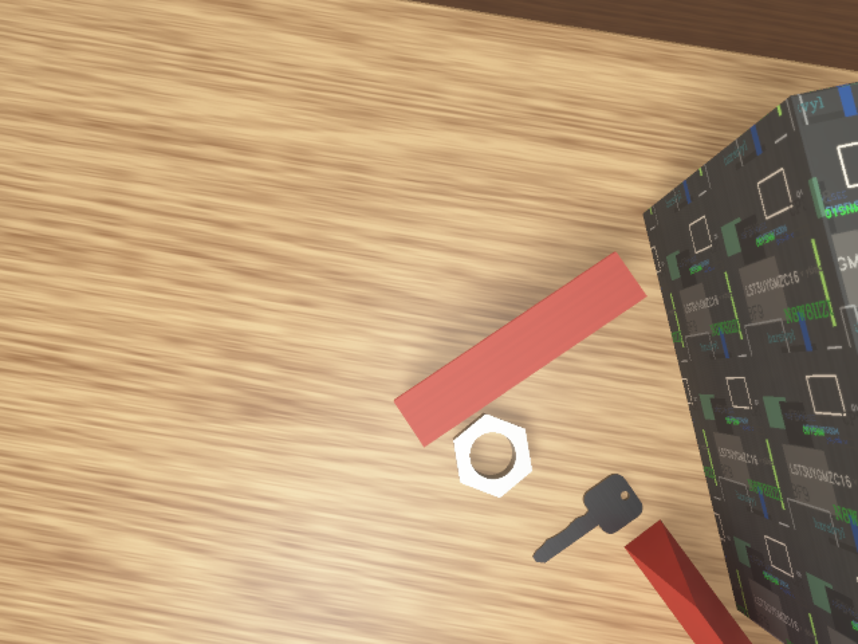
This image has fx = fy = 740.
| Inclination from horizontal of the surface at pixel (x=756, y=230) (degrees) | 90 |
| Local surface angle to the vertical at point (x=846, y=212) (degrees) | 90 |
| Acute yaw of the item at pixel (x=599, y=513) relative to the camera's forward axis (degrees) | 56 |
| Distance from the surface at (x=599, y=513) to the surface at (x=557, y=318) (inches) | 4 |
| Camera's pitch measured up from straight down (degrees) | 5 |
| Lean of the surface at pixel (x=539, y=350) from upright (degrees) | 90 |
